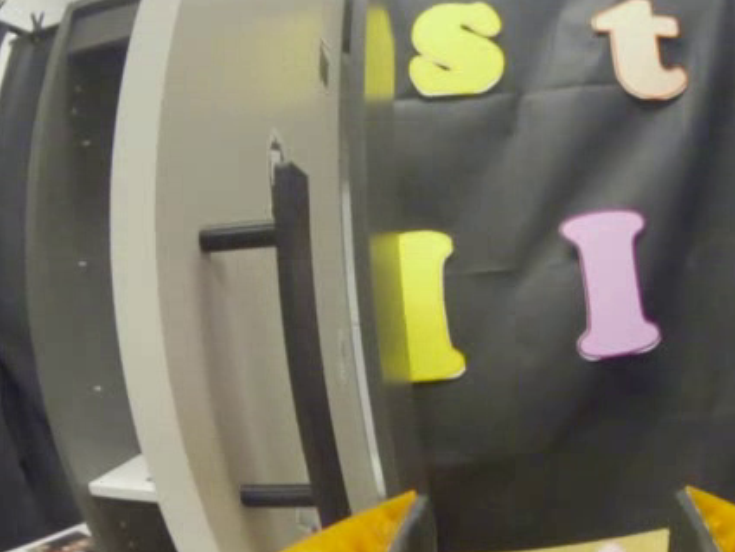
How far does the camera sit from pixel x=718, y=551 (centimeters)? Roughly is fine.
Roughly 9 centimeters

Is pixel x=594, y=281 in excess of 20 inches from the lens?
Yes

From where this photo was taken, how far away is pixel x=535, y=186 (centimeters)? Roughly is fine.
Roughly 98 centimeters

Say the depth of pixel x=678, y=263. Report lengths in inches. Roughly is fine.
Roughly 35 inches

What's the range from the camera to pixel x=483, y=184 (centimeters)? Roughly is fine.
Roughly 100 centimeters

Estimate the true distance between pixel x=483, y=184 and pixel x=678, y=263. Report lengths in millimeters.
Roughly 405 millimeters

